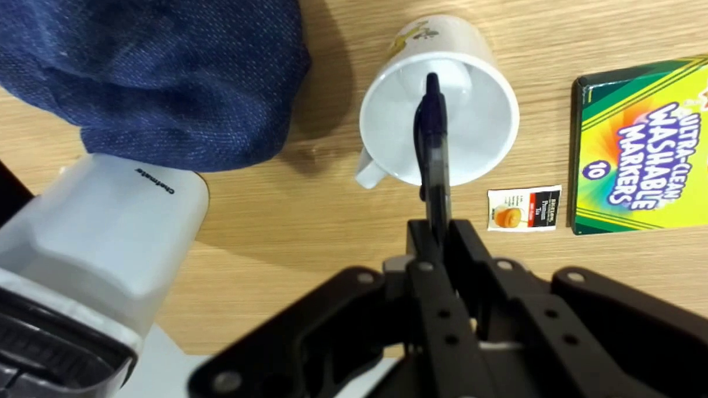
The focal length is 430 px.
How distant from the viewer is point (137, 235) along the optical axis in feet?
1.13

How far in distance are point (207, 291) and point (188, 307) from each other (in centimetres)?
6.3

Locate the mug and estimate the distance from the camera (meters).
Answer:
[490,118], 0.263 meters

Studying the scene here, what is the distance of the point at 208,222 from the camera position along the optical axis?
1.551 ft

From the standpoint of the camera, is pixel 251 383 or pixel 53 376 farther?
pixel 53 376

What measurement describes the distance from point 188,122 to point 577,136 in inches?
11.64

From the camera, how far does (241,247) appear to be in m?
0.50

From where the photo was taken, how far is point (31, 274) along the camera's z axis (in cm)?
28.0

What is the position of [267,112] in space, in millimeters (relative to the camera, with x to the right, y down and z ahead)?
(-59, -60, 295)

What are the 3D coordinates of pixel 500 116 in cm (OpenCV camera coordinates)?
(8.8, -4.9, 25.5)

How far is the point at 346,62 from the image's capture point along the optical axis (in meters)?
0.33

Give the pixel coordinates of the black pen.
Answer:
[435,135]

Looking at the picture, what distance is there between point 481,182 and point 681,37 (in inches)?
6.91

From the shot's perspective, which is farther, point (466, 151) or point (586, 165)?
point (586, 165)

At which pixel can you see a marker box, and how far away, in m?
(642,152), 0.337 m

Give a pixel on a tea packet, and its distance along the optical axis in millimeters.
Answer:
[524, 209], 406 millimeters

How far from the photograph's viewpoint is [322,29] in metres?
0.31

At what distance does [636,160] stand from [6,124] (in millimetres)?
568

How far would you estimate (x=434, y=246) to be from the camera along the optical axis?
5.65 inches

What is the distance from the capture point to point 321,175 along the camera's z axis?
0.41 m

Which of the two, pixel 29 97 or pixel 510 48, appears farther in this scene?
pixel 29 97
